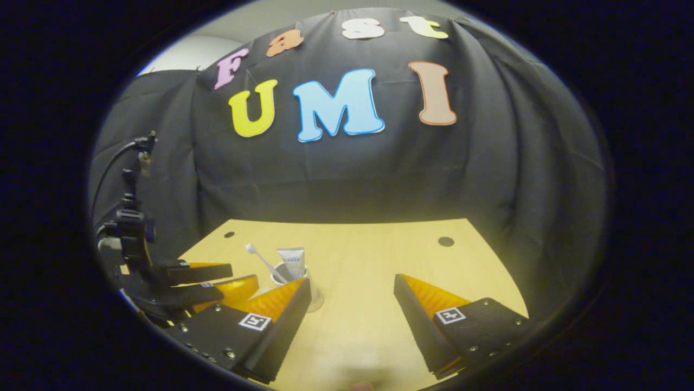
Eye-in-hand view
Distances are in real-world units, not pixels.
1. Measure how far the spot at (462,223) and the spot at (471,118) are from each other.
Approximately 435 mm
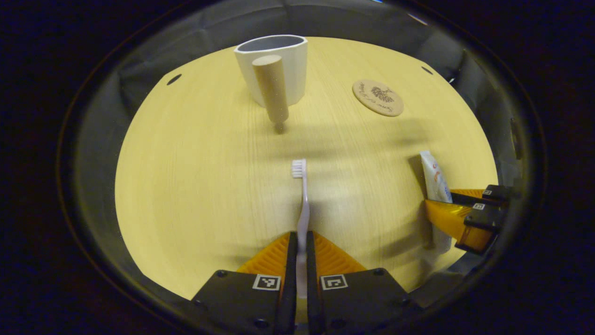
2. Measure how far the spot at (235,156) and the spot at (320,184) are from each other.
Approximately 110 mm
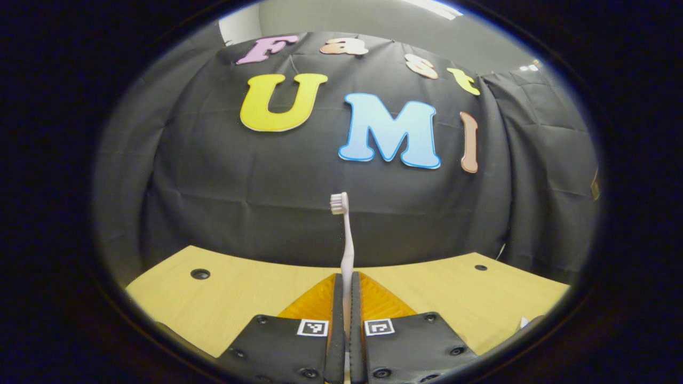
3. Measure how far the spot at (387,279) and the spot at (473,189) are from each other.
Approximately 604 mm
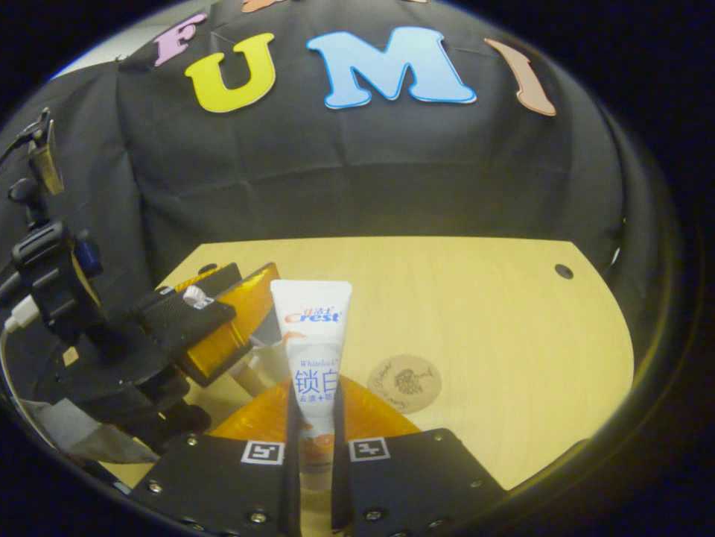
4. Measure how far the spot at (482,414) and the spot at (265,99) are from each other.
Approximately 841 mm
